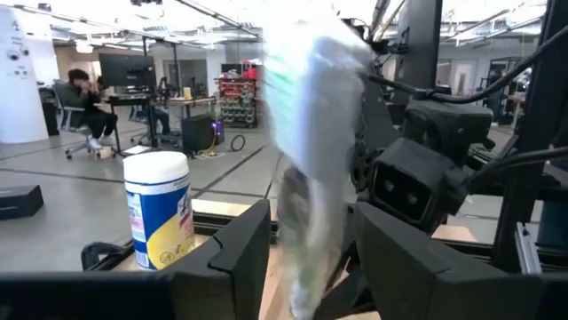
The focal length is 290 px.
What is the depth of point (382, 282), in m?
0.082
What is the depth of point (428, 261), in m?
0.062
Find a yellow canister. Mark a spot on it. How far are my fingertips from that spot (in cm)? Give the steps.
Where the fingertips would meet: pixel (312, 213), depth ~ 11.0 cm
Yellow canister: pixel (160, 211), depth ~ 49.6 cm
Ahead = object depth - fingertip depth = 49.6 - 11.0 = 38.6 cm
Right of the fingertips ~ -22.9 cm
Down from the fingertips ~ 6.4 cm
Straight-line distance = sqrt(ahead**2 + right**2 + down**2) = sqrt(38.6**2 + (-22.9)**2 + 6.4**2) = 45.3 cm
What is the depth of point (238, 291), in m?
0.063
